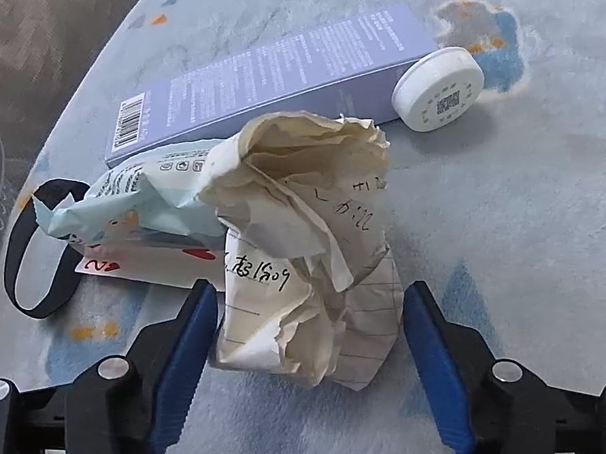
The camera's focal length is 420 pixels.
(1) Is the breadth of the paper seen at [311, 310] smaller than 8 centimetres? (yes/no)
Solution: Yes
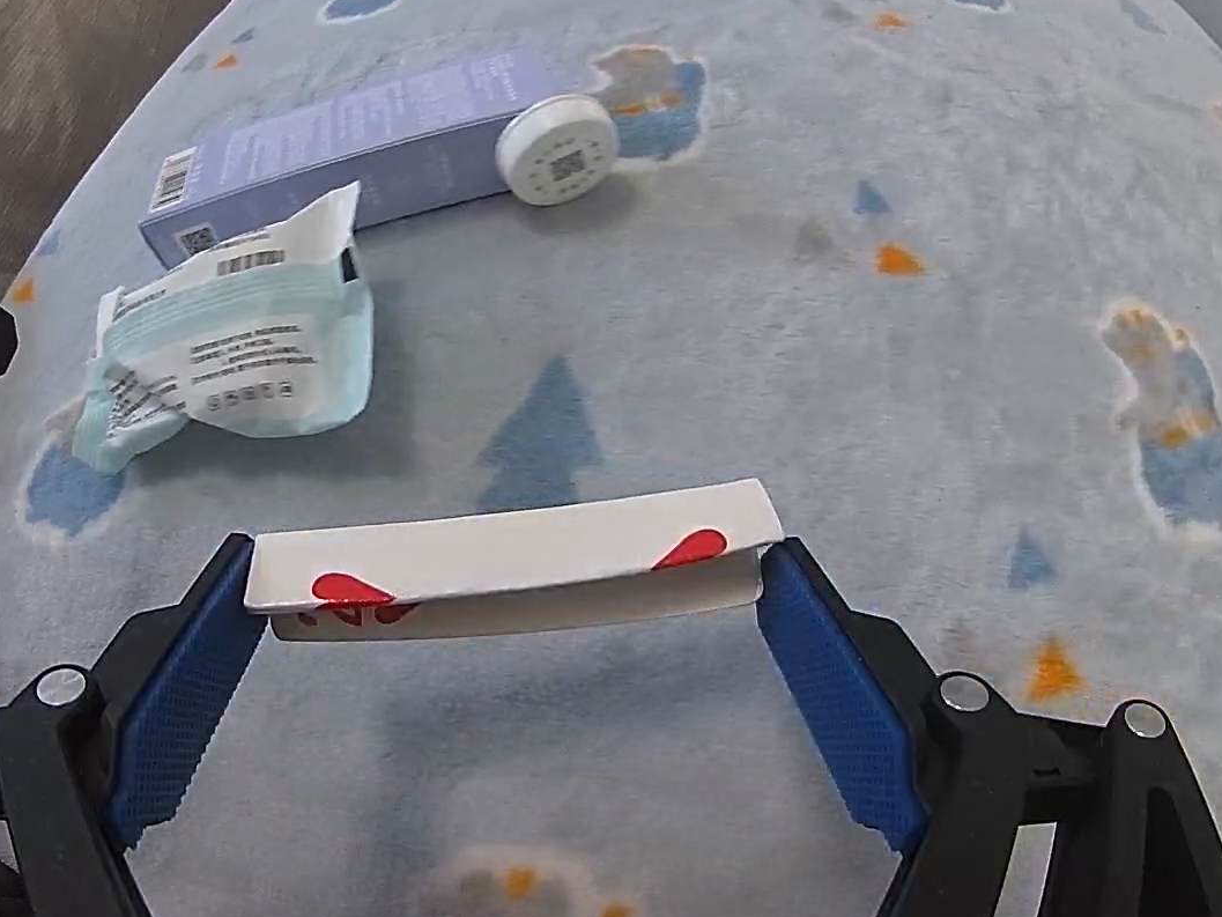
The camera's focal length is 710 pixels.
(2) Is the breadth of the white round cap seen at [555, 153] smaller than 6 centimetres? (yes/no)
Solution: Yes
